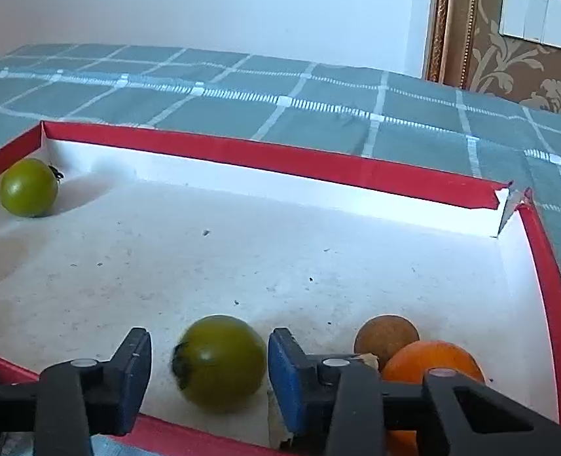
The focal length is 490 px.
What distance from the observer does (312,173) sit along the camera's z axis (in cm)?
28.9

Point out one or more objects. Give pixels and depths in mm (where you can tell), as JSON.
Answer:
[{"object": "white floor", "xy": [345, 259], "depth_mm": 255}, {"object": "orange", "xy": [433, 359]}, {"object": "green fruit", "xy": [28, 188], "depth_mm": 249}]

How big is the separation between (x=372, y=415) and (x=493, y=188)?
0.232m

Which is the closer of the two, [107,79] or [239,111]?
[239,111]

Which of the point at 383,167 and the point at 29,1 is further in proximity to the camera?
the point at 29,1

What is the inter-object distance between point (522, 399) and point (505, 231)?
11.7 cm

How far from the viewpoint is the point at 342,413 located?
7.6 cm

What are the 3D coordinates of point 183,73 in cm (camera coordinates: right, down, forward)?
(-10.7, -17.6, 52.9)

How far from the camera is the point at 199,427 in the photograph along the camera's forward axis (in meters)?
0.161

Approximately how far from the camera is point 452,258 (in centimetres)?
26.1

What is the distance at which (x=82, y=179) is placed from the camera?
0.302 metres

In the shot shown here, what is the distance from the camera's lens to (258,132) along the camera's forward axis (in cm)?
39.8

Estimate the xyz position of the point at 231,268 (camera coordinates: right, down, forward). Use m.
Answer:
(-0.024, 0.020, 0.242)

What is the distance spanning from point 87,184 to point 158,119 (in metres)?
0.128

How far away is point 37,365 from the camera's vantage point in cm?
17.7

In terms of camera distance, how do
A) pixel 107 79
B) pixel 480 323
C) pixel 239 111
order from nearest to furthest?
pixel 480 323 → pixel 239 111 → pixel 107 79

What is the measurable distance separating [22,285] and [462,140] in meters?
0.372

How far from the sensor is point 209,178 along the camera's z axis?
0.979 ft
